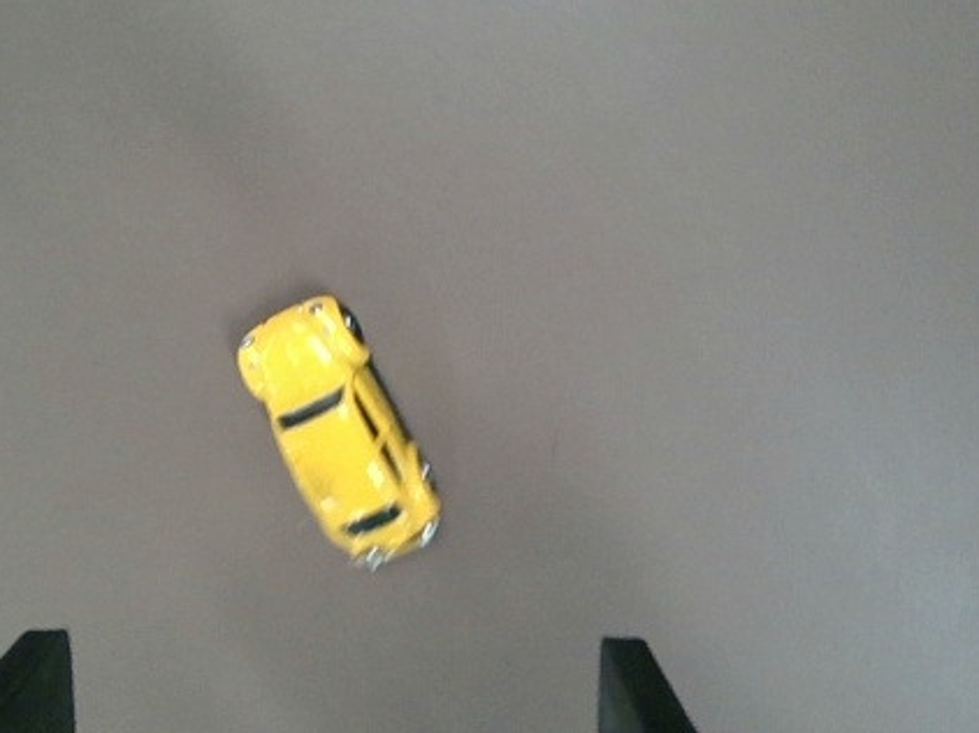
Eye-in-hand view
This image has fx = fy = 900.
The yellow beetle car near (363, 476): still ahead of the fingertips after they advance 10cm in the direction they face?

yep

